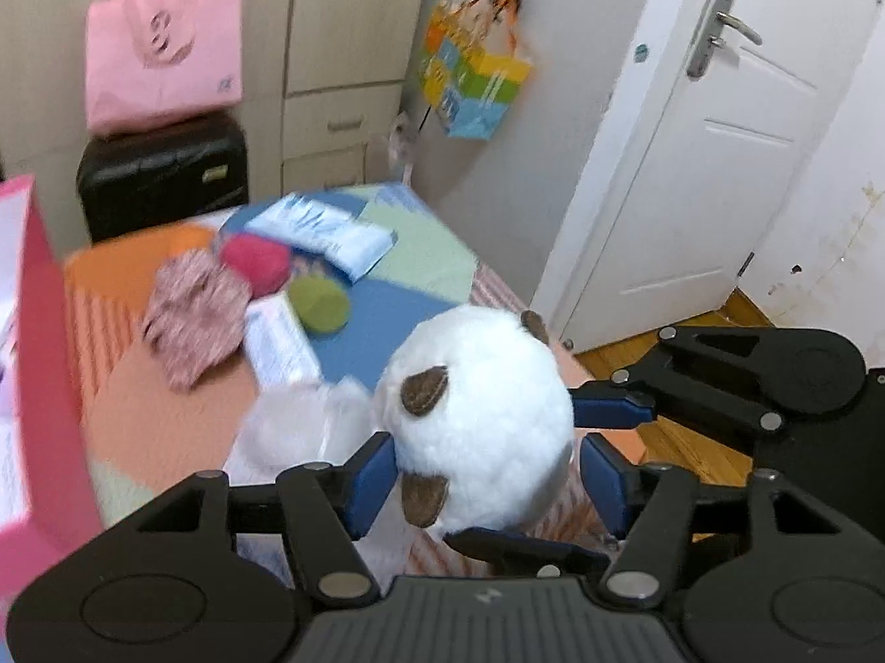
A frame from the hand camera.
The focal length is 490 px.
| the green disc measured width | 4.0 cm |
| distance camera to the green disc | 33.8 cm |
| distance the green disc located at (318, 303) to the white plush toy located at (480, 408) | 23.0 cm |
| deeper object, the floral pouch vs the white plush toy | the floral pouch |
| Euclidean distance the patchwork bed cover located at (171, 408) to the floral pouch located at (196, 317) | 6.4 cm |
